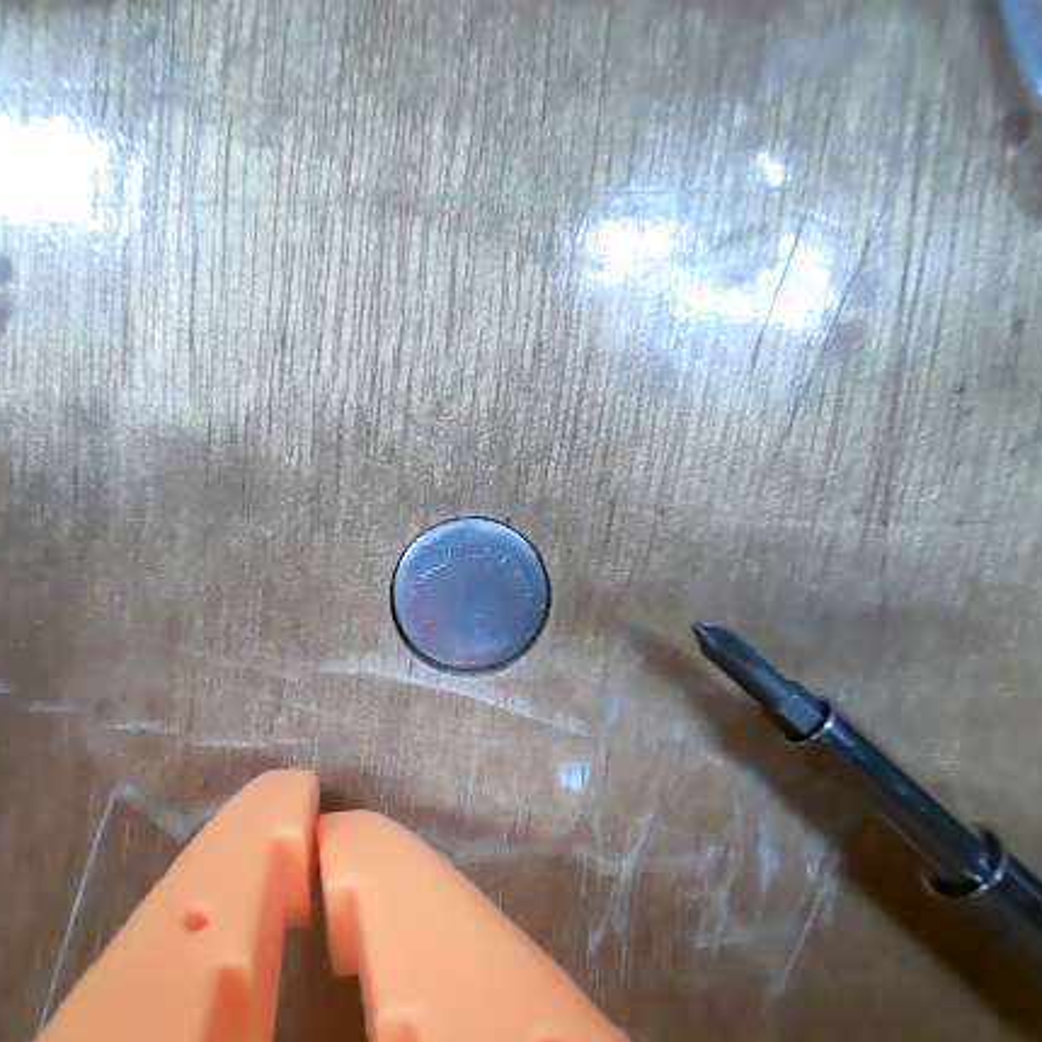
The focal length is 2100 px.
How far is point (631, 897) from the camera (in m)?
0.162
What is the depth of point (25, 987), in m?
0.162
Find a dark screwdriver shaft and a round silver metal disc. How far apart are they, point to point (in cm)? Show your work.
Dark screwdriver shaft: pixel (922, 825), depth ~ 15.6 cm
Round silver metal disc: pixel (471, 594), depth ~ 15.8 cm
Difference in the image plane ~ 3.8 cm
Depth difference = 15.8 - 15.6 = 0.2 cm
Straight-line distance = sqrt(difference in the image plane**2 + depth difference**2) = sqrt(3.8**2 + 0.2**2) = 3.8 cm
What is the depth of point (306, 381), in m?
0.157
